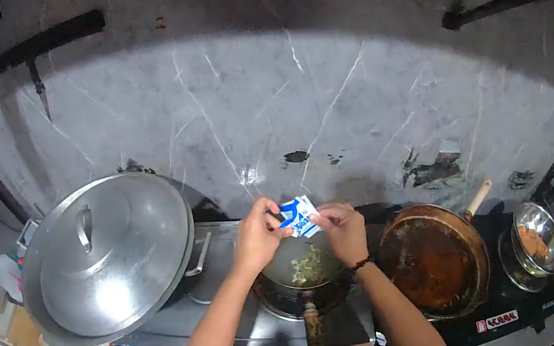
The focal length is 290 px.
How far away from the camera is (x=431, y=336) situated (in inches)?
12.51

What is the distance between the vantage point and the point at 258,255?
1.384ft

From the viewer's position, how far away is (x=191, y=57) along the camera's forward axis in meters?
0.486

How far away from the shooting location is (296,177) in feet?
2.327

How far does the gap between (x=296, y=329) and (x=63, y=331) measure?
0.475 m

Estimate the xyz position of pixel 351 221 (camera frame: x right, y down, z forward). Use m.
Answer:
(0.120, 0.075, 0.445)

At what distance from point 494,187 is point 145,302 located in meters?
0.958

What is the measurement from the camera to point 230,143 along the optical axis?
2.059ft

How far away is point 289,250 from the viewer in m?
0.574

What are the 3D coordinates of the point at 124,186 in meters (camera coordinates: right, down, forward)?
(-0.352, 0.023, 0.600)

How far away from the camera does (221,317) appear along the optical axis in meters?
0.357

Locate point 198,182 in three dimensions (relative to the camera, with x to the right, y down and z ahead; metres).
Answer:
(-0.202, 0.022, 0.719)

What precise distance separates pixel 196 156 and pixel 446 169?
646mm

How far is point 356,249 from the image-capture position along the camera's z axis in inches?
16.82

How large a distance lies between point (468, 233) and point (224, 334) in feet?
2.003

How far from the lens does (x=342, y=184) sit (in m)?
0.732
